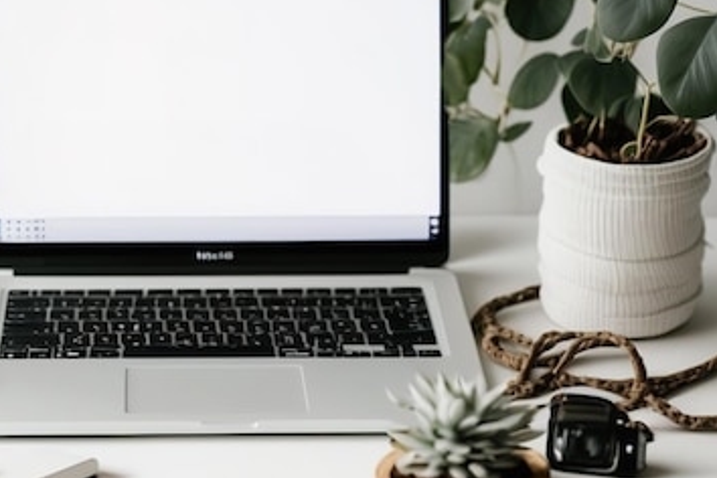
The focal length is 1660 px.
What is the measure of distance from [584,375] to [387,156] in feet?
1.00

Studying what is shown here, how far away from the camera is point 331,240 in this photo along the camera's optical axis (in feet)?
5.08

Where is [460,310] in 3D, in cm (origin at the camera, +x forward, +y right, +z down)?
(145, 9, 6)

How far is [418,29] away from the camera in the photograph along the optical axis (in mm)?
1538

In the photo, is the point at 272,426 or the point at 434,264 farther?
the point at 434,264

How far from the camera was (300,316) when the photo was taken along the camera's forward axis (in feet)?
4.68

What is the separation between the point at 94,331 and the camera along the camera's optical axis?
139 centimetres

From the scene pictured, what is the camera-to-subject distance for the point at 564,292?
4.80ft

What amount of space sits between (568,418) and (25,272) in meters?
0.58

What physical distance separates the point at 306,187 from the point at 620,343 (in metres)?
0.35

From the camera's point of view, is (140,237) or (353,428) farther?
(140,237)

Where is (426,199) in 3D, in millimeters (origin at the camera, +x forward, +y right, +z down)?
(1557, 63, -37)

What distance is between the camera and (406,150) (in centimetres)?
155

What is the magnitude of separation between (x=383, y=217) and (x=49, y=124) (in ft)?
1.06

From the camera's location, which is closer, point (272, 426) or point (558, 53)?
point (272, 426)

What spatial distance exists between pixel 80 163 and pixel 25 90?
8 cm

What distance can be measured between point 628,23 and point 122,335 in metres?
0.48

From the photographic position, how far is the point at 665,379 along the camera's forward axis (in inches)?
52.6

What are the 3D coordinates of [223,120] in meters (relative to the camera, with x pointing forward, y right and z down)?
(1.54, -0.13, -0.11)

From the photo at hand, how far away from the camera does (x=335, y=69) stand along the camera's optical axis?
1540mm

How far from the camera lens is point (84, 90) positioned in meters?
1.52
